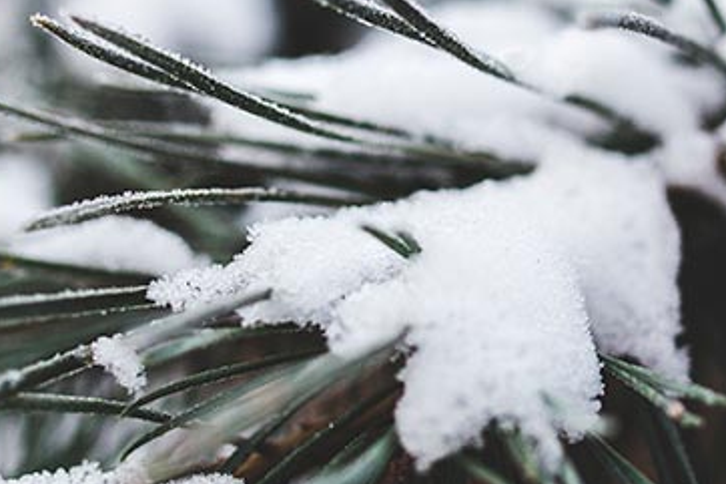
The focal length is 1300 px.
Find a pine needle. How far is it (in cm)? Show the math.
Position in the image: (177, 199)
Endpoints: (25, 227), (357, 199)
Apparent size = sqrt((357 - 25)**2 + (227 - 199)**2) = 333 px
Physical size ~ 3.8 cm
Depth = focal length * physical size / apparent size = 1300 * 3.8 / 333 = 14.8 cm
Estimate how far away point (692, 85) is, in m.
0.204
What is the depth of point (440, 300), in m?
0.145
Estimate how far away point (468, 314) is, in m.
0.146
